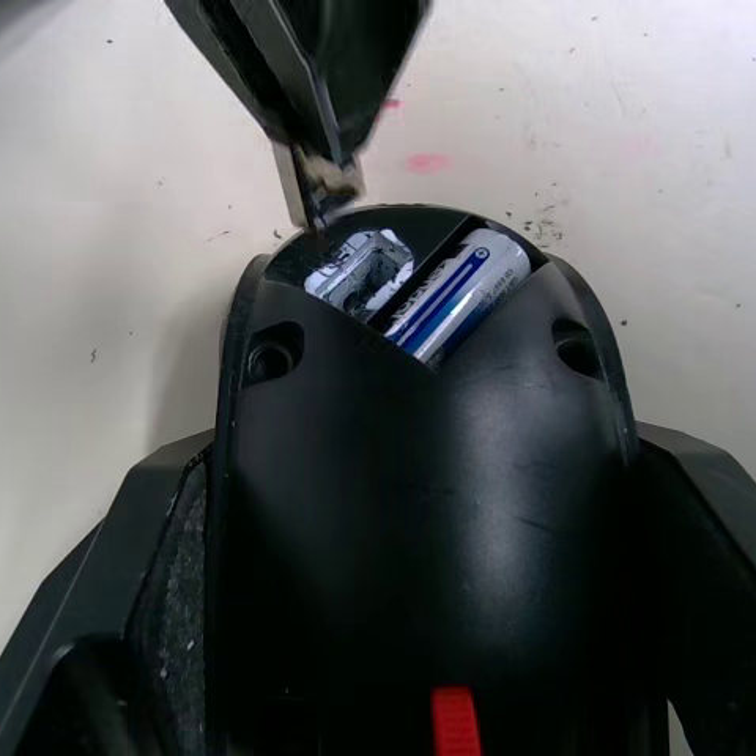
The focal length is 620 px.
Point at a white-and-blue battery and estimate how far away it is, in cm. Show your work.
Position in the image: (489, 266)
Edges: (433, 270), (481, 318)
Size in the image = √((481 - 433)² + (318 - 270)²) = 68 px
Physical size ≈ 1.0 cm
Depth = focal length · physical size / size in the image = 620 · 1.0 / 68 = 9.1 cm
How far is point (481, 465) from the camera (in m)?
0.078
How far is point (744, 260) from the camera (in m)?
0.121
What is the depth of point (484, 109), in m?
0.142
